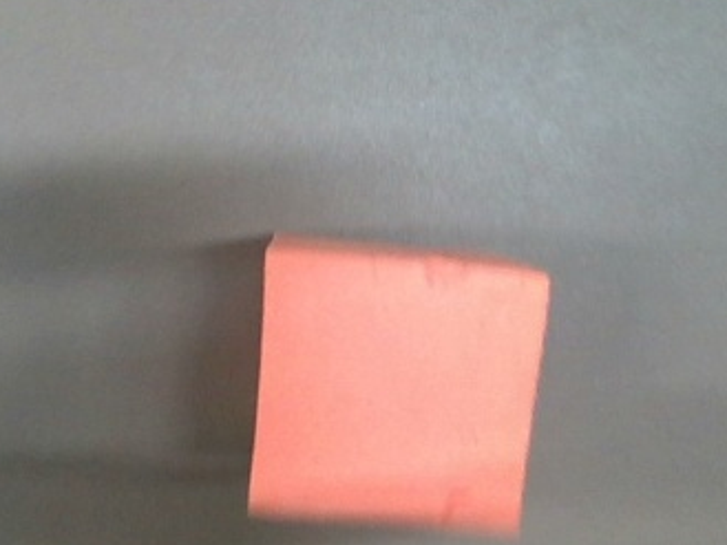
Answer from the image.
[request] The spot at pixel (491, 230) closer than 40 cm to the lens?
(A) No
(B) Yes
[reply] B
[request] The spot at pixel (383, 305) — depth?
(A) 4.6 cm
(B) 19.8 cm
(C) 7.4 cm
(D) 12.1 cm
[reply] B
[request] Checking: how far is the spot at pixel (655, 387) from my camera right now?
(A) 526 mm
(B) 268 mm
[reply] B
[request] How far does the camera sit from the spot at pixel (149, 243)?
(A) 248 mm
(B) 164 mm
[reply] A
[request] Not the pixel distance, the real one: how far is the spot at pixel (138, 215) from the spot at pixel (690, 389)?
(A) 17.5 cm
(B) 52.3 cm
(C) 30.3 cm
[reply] A
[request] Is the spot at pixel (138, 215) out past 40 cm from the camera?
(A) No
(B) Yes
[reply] A
